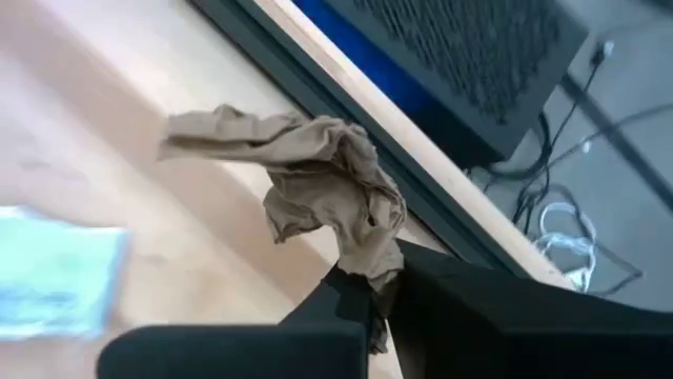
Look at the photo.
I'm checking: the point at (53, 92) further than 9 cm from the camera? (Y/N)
Y
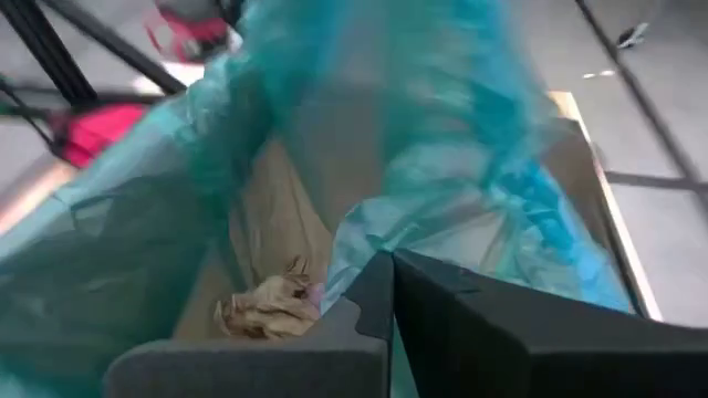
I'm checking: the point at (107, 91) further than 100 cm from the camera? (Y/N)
N
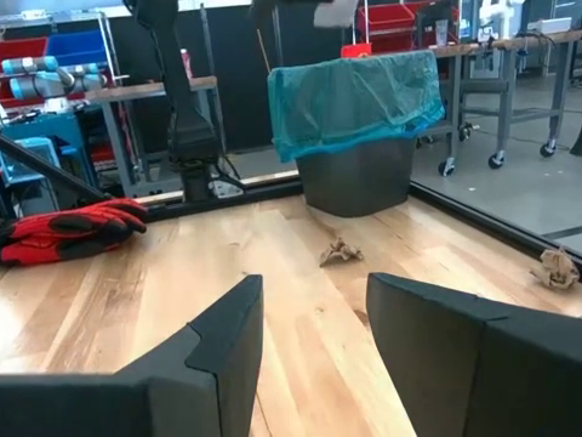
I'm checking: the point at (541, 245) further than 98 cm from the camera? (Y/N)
N
